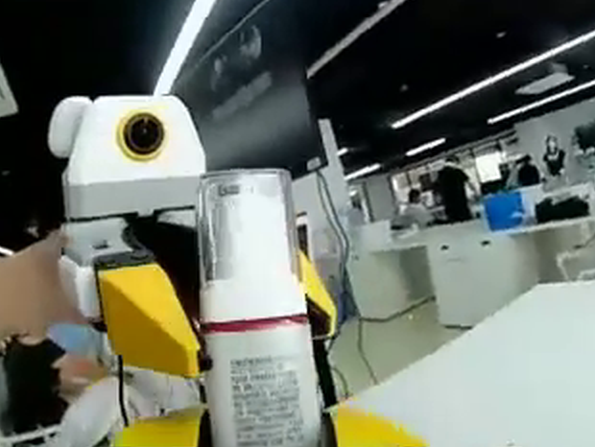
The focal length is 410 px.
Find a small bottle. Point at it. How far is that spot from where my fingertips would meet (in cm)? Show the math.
Where the fingertips would meet: at (304, 399), depth ≈ 12.8 cm
Small bottle: at (261, 380), depth ≈ 10.1 cm
Forward = object depth - fingertip depth = 10.1 - 12.8 = -2.7 cm
Right of the fingertips ≈ -1.3 cm
Down from the fingertips ≈ -1.7 cm
Straight-line distance = √(forward² + right² + down²) = √((-2.7)² + (-1.3)² + (-1.7)²) = 3.4 cm
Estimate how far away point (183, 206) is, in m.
0.22
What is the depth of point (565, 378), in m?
0.50
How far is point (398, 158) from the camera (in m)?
5.70
